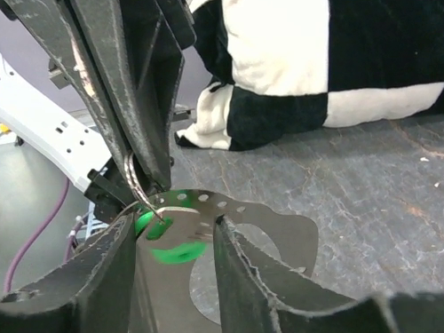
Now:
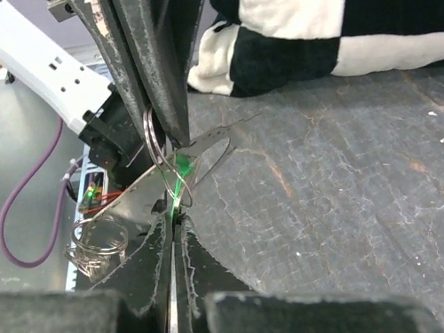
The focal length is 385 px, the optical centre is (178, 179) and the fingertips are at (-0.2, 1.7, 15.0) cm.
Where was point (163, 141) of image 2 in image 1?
[147, 185]
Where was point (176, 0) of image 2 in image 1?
[159, 64]
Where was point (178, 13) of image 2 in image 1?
[162, 75]
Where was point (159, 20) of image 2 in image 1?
[139, 81]
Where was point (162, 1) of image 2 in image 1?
[142, 65]
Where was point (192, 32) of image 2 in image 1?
[172, 90]
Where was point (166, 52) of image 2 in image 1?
[148, 108]
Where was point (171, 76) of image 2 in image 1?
[153, 128]
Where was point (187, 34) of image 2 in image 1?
[168, 92]
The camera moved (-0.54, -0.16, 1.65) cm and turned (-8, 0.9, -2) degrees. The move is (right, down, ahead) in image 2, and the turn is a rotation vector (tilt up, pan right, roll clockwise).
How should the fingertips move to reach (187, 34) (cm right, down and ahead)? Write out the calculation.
Match in image 1: (168, 92)
Lens distortion: too large to triangulate
Depth by eye: about 15.5 cm
Right of the camera = (x - centre x) * depth / focal length = (187 - 178) * 15.5 / 385 = 0.4 cm
Down from the camera = (y - centre y) * depth / focal length = (34 - 179) * 15.5 / 385 = -5.8 cm
From the fingertips = (right, down, depth) - fingertips = (0.4, -5.8, 15.5) - (-0.2, 1.7, 15.0) = (0.6, -7.5, 0.5) cm
Between the fingers? no
